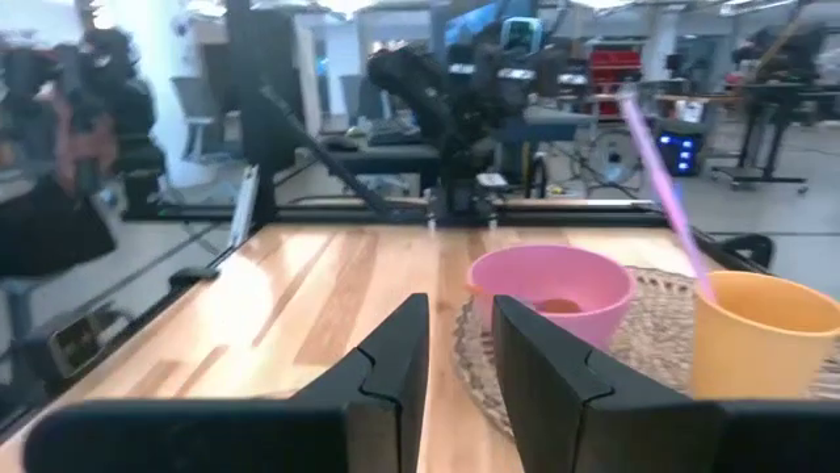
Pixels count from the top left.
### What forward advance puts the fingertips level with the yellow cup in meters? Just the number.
0.169

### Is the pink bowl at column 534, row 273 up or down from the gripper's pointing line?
down

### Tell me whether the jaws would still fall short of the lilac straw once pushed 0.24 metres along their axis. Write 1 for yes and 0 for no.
0

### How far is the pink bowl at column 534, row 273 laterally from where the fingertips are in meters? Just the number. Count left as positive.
-0.113

